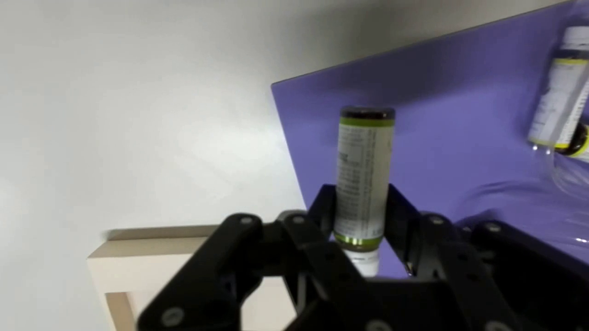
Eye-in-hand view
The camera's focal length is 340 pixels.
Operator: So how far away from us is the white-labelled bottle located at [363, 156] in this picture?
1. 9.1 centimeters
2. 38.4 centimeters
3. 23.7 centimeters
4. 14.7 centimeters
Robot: 4
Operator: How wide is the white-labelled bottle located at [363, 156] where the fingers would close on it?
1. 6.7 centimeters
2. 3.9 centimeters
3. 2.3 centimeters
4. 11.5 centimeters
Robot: 3
